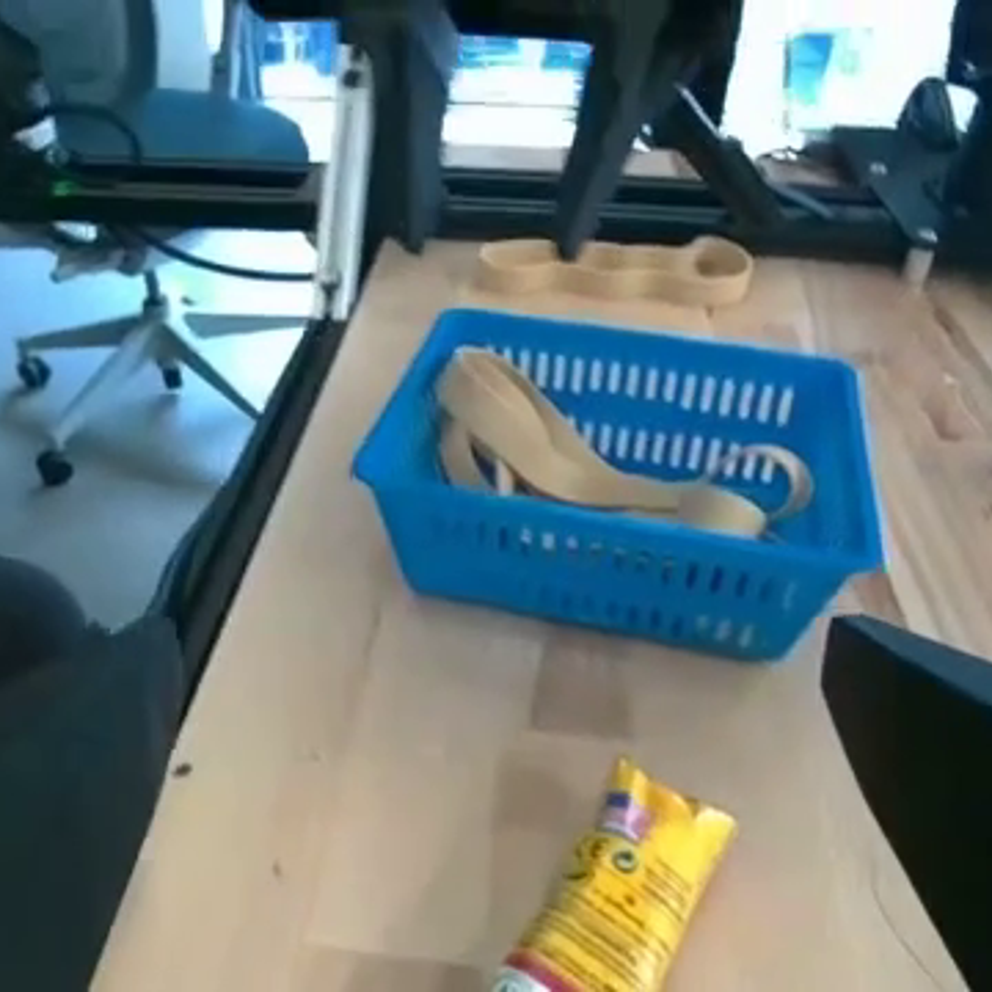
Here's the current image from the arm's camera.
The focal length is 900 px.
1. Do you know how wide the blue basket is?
approximately 152 mm
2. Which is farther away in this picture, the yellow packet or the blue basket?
the blue basket
